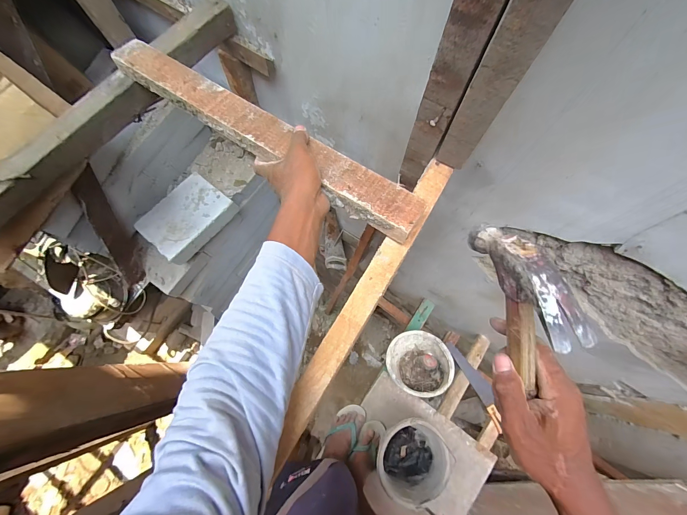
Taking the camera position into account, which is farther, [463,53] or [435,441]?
[435,441]

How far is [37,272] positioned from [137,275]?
0.87 meters

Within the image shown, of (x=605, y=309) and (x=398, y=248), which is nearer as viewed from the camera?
(x=398, y=248)

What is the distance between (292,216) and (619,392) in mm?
1285

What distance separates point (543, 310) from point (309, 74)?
2.051 ft

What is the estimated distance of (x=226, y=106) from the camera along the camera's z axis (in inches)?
17.99

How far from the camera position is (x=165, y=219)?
3.400ft

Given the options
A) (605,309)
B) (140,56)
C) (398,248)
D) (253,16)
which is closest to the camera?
(398,248)

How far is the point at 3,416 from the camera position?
0.94 metres

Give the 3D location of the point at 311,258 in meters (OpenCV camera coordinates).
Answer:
(-0.038, 0.001, 0.361)

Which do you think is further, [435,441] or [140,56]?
[435,441]

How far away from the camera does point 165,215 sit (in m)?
1.04

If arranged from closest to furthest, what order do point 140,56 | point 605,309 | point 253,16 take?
point 140,56, point 253,16, point 605,309

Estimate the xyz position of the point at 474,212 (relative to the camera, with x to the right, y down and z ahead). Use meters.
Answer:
(0.293, -0.100, 0.681)

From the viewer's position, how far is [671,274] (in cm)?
51.3

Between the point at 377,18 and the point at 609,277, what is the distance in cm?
63.9

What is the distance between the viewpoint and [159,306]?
2.12 metres

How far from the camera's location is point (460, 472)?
1201 mm

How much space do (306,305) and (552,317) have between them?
222 mm

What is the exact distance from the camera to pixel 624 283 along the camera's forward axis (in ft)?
1.95

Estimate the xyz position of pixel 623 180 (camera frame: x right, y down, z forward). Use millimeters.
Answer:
(396, -110, 430)

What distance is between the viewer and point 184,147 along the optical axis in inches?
44.49

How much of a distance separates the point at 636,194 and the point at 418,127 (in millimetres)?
326
